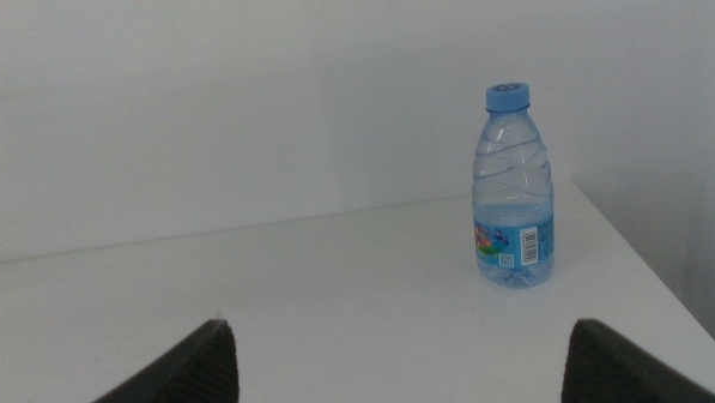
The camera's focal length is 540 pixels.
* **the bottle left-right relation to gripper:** Right
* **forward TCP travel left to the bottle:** 29.5 cm
